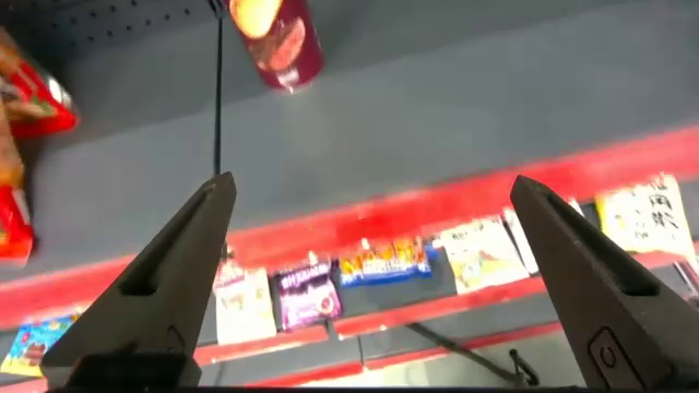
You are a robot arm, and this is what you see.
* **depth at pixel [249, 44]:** 304 mm
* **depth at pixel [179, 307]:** 86 mm
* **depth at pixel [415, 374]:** 997 mm
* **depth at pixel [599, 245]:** 92 mm
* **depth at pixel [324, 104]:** 322 mm
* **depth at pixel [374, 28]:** 360 mm
